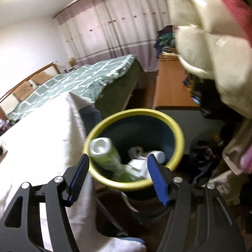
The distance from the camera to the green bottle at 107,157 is 0.25 m.
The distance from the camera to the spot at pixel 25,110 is 1.31 m.
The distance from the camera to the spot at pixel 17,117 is 1.22 m.
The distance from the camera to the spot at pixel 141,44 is 2.25 m.
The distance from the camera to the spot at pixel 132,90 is 1.56 m.
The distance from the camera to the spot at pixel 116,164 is 0.28 m.
